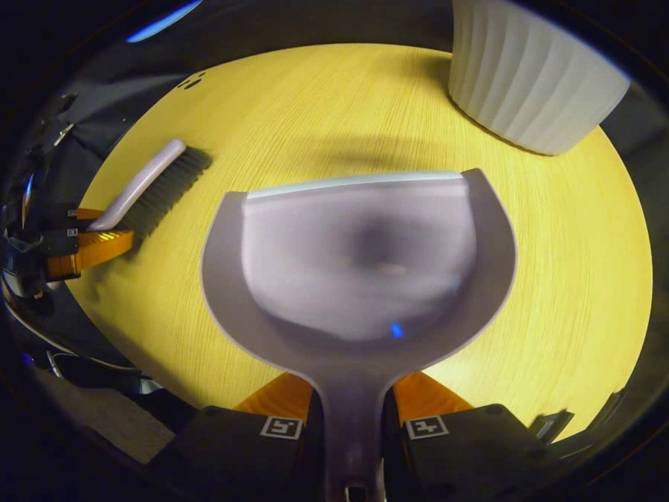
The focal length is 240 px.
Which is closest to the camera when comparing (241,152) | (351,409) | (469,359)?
(351,409)

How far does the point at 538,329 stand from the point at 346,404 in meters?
0.204

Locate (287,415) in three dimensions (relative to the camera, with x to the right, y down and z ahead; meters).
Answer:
(-0.022, 0.078, 0.076)

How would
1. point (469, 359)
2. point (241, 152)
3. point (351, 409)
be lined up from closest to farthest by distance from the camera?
1. point (351, 409)
2. point (469, 359)
3. point (241, 152)

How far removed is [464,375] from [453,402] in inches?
4.76

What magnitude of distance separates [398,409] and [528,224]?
23.5cm

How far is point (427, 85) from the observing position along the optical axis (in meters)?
0.268

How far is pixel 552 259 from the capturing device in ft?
0.561

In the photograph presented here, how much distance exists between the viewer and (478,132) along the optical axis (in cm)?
22.9

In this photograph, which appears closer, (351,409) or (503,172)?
(351,409)

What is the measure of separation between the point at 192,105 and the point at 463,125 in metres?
0.579

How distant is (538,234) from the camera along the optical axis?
0.182 m

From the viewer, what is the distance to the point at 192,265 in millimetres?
244

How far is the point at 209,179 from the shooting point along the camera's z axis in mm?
277

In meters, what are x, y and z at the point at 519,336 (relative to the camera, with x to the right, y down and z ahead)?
(0.173, 0.092, 0.160)

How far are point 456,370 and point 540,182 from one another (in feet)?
0.857

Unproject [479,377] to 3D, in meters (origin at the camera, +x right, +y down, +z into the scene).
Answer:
(0.131, 0.133, 0.160)

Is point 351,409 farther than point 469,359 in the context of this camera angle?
No

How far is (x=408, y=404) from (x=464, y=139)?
0.998 ft

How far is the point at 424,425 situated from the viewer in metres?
0.059

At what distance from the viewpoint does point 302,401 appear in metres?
0.090

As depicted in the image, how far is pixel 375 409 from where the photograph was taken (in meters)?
0.085
